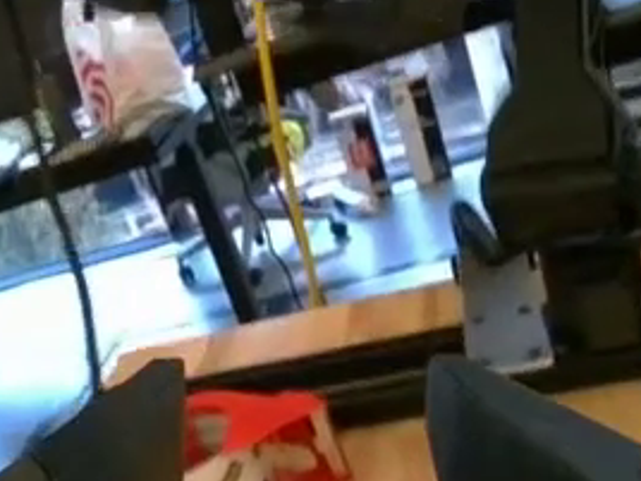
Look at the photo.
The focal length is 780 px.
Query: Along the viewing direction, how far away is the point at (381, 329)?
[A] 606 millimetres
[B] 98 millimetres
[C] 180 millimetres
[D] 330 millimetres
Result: [A] 606 millimetres
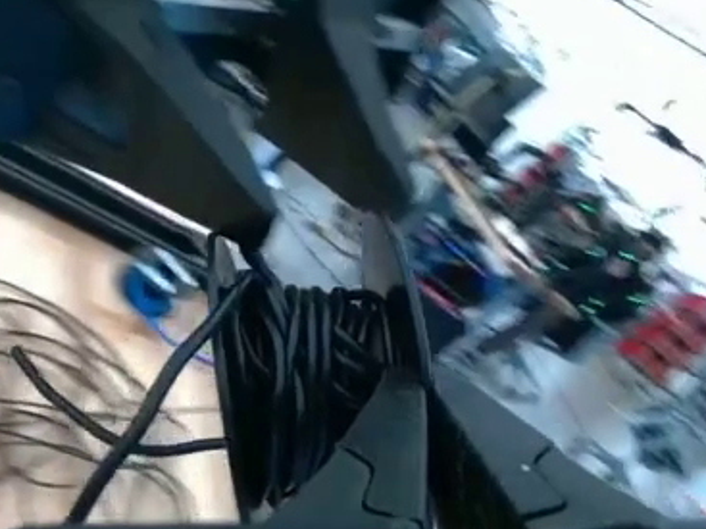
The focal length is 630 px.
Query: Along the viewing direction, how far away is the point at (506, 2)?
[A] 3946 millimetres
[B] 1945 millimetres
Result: [A] 3946 millimetres
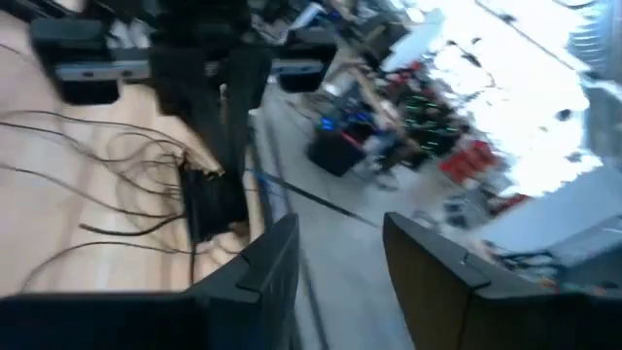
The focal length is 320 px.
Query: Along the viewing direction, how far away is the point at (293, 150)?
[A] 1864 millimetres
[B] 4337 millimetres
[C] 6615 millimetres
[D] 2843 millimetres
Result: [D] 2843 millimetres
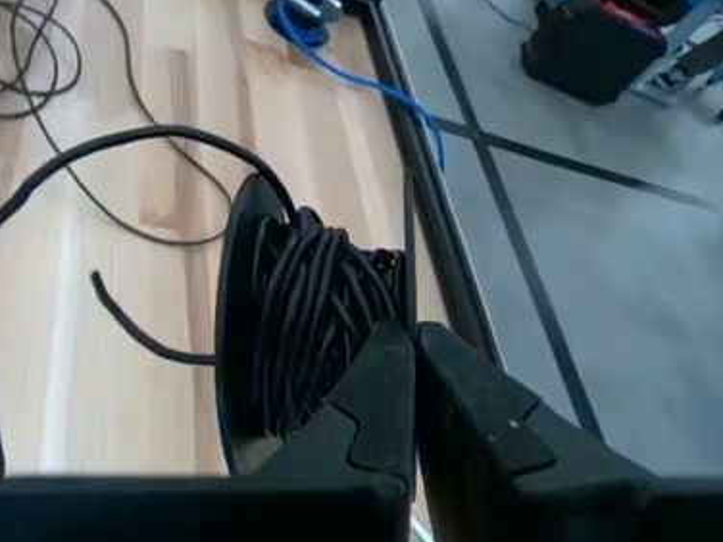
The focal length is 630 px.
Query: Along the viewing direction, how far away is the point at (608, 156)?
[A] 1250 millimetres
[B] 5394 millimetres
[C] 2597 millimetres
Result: [C] 2597 millimetres
